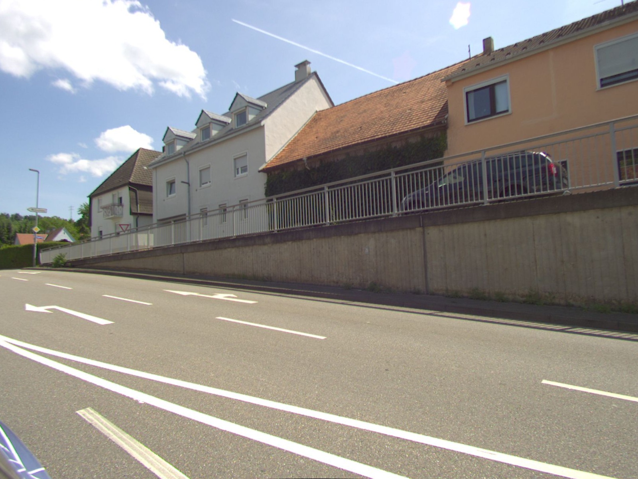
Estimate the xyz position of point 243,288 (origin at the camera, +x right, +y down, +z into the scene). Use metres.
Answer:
(-2.51, 1.58, 13.23)

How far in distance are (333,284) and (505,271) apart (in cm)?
495

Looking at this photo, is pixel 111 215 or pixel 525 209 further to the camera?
pixel 111 215

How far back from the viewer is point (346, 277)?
1175 centimetres

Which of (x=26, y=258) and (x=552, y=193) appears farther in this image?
(x=26, y=258)

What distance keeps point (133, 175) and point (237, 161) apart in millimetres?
15401

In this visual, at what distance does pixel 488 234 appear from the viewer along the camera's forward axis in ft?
29.6

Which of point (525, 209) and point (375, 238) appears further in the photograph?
point (375, 238)

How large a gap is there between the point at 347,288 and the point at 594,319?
6.08 m

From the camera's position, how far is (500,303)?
850 cm

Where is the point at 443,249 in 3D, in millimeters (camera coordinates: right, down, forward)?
(3064, 243, 9762)

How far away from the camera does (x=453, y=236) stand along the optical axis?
9.58 m

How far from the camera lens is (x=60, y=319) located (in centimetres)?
840

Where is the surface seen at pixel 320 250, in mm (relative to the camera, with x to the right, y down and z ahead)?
(43, 346, 12449)

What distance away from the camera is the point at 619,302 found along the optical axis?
744 cm

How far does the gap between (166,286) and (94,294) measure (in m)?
2.66

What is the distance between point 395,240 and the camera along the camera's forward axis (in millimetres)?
10650

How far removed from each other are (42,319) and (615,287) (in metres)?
11.4

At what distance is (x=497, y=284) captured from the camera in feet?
29.1

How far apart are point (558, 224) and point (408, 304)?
137 inches

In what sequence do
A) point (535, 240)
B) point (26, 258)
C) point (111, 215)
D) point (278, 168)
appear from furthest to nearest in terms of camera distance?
point (26, 258), point (111, 215), point (278, 168), point (535, 240)

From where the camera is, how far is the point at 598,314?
7.09 metres

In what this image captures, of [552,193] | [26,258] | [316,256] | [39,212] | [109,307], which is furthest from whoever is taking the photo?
[26,258]
